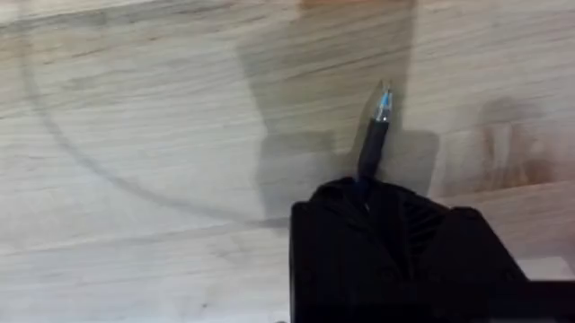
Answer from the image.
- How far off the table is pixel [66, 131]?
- Relative to the table, the height of pixel [66, 131] is 0.0 cm.
